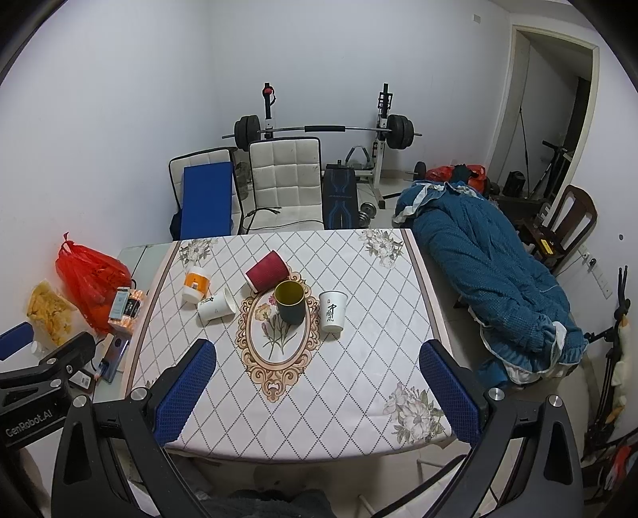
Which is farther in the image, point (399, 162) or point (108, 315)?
point (399, 162)

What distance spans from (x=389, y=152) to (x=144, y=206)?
226.1 cm

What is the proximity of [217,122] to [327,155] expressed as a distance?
112.3cm

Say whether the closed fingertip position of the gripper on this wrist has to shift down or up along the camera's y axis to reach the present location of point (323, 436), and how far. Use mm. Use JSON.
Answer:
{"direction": "down", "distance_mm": 314}

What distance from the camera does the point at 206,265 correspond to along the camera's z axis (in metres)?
0.747

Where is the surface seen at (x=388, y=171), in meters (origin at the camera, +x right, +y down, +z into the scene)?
(0.792, -1.090, 2.464)

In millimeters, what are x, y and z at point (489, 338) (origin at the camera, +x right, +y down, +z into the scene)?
(885, 350, 995)

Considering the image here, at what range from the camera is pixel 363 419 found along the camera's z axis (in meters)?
0.456

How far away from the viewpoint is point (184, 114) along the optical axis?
47.04 inches

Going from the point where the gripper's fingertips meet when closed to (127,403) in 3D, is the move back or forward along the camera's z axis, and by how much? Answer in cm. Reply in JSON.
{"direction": "back", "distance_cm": 7.1}

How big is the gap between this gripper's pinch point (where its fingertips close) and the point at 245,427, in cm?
46.5

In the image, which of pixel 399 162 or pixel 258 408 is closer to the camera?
pixel 258 408

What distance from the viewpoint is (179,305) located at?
64.9 centimetres

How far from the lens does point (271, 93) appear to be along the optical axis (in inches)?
62.17

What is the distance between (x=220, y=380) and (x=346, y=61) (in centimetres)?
232.8

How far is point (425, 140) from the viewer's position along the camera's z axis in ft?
7.010

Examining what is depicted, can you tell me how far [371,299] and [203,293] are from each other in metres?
0.470

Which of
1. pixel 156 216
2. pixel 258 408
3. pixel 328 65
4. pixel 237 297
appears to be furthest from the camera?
pixel 328 65

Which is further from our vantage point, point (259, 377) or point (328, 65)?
point (328, 65)

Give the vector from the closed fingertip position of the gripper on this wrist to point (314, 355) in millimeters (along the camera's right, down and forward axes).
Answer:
(-6, 165, 432)

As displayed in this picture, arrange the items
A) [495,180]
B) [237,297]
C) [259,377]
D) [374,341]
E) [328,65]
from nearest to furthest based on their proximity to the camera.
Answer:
1. [259,377]
2. [374,341]
3. [237,297]
4. [328,65]
5. [495,180]

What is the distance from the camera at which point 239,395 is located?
492mm

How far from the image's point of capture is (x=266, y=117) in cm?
176.2

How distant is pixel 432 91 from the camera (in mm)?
1692

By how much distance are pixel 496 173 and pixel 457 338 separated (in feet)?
7.816

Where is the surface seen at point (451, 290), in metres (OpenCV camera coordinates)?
(0.947, 0.142, 1.548)

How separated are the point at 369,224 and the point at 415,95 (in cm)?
138.1
